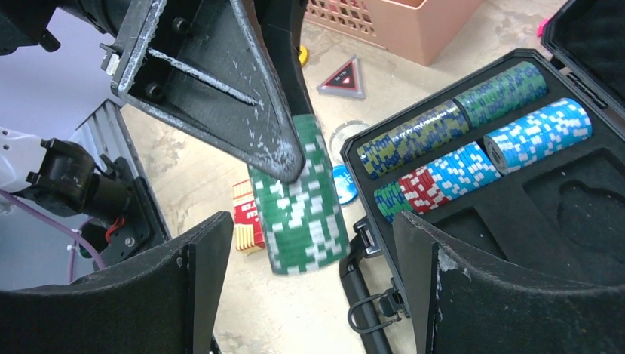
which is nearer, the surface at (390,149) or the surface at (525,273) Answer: surface at (525,273)
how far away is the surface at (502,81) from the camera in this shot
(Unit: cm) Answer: 28.6
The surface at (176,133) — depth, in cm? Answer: 56.6
